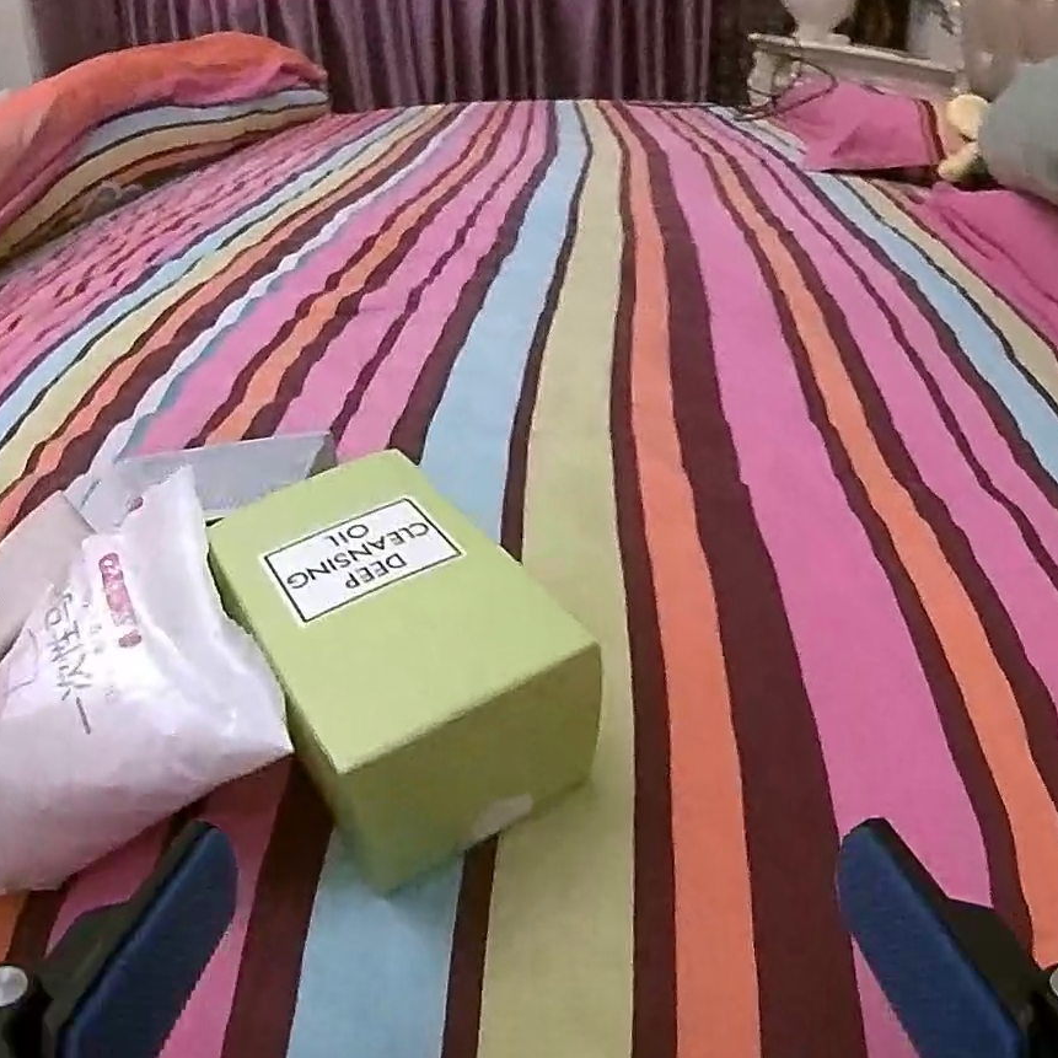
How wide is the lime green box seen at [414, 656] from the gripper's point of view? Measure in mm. Best guess: 57 mm.
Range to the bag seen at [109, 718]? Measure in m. 0.136 m, roughly.
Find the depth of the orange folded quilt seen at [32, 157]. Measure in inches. 21.4 in from the camera.
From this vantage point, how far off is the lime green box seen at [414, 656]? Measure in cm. Its depth is about 14.0 cm.
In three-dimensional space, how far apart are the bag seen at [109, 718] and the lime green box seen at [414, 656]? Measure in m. Looks like 0.067 m.
